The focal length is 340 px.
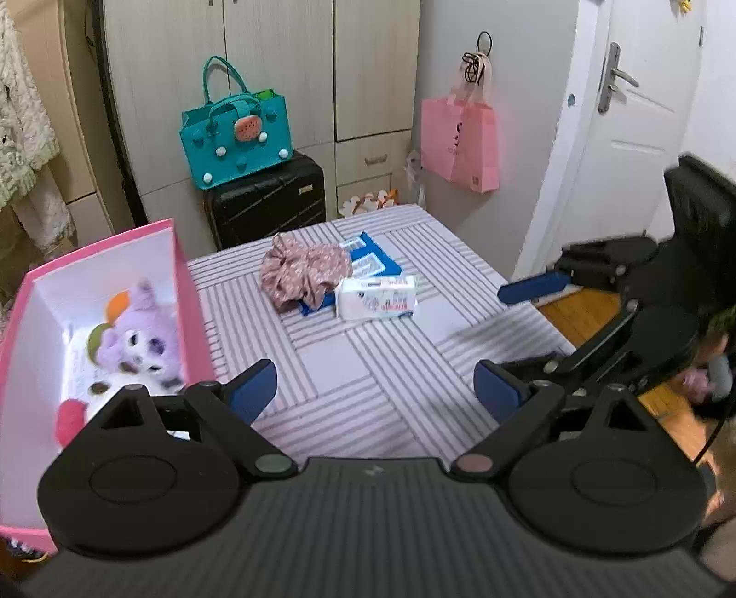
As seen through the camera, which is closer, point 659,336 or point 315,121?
point 659,336

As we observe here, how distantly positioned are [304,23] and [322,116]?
0.342m

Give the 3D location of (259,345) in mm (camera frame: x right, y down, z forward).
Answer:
(-115, 63, 334)

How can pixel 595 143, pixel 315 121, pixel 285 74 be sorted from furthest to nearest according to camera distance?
1. pixel 315 121
2. pixel 285 74
3. pixel 595 143

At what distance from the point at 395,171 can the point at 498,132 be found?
543 millimetres

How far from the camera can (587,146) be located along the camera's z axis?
0.793m

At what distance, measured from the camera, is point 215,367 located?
0.308 m

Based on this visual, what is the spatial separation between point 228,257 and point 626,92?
45.41 inches

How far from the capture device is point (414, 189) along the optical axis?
131.9cm

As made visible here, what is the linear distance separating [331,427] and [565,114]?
2.880ft

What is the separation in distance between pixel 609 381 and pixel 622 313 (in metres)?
0.050

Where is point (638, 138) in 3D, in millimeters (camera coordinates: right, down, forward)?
(933, -509, 847)

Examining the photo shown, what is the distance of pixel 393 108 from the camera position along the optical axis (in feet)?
3.907

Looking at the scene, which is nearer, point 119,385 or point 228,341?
point 119,385

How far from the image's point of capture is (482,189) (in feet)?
3.165

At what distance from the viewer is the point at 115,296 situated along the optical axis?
302 millimetres

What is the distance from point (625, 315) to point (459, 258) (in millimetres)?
305

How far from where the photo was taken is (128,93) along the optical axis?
0.667 meters

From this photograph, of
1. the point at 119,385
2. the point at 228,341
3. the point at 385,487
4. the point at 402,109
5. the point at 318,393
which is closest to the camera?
the point at 385,487

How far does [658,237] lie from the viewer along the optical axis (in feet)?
4.069

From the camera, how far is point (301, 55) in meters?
0.888

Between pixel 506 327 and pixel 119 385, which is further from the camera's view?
pixel 506 327

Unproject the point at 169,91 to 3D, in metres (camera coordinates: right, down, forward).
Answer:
(-0.577, -0.549, 0.740)
